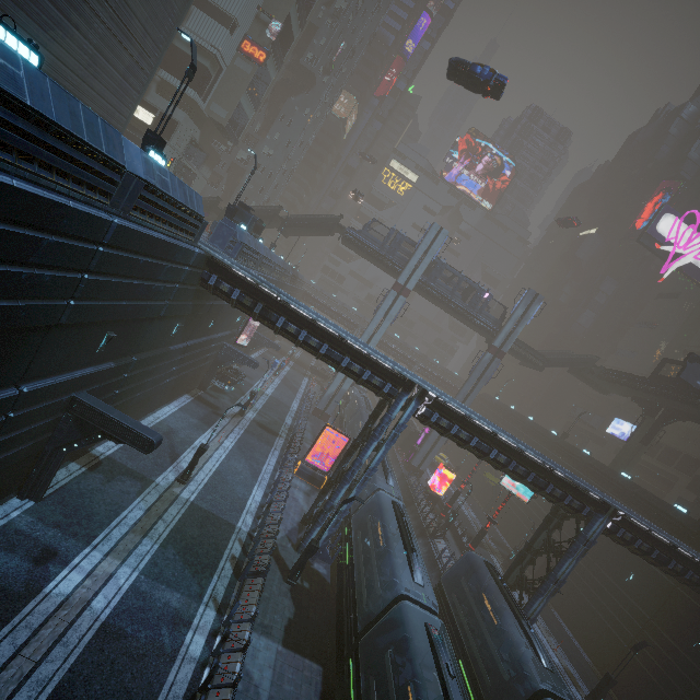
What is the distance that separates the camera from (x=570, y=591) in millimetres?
32875

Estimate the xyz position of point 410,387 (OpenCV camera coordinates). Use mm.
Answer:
(3306, 2055, 19062)

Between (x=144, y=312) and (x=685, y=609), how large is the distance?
39.9m

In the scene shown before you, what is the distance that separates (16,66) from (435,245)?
38.5 metres

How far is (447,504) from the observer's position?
1416 inches

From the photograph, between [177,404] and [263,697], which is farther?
[177,404]

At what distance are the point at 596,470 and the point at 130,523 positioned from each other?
42.9 m

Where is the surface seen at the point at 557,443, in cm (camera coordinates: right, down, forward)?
(2652, 1196, 4478)

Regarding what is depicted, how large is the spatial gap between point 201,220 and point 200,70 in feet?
122

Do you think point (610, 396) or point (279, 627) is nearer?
point (279, 627)

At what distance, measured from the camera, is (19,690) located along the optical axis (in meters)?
9.45

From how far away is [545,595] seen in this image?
21.1 meters

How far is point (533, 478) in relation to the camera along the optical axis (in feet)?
65.7

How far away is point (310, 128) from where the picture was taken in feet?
214

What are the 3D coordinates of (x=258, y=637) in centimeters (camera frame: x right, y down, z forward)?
(-378, 1188, 1448)

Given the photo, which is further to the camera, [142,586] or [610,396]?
[610,396]

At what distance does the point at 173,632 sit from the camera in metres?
12.8

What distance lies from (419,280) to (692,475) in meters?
41.0

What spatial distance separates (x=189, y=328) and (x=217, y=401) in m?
11.7

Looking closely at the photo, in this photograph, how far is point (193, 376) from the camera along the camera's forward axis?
29.1m

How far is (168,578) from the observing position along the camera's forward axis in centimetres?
1455

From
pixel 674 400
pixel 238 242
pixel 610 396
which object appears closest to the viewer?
pixel 238 242

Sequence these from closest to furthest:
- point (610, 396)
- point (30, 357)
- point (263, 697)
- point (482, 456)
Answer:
point (30, 357) → point (263, 697) → point (482, 456) → point (610, 396)
